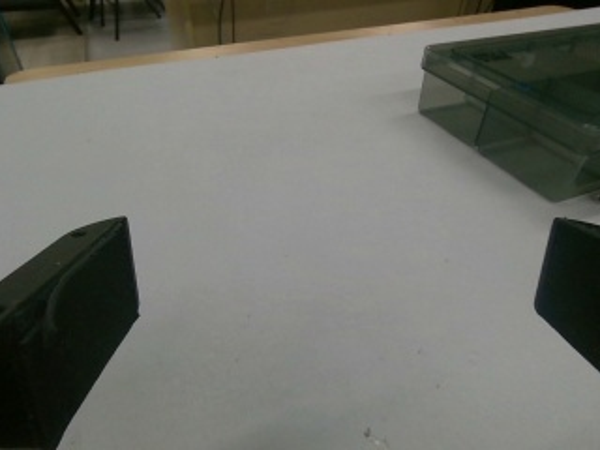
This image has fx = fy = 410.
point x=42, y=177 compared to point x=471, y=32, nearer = Point x=42, y=177
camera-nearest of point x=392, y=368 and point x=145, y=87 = Point x=392, y=368
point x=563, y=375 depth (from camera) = 5.7 inches
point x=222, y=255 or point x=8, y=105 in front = Point x=222, y=255
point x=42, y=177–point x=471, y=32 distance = 18.5 inches
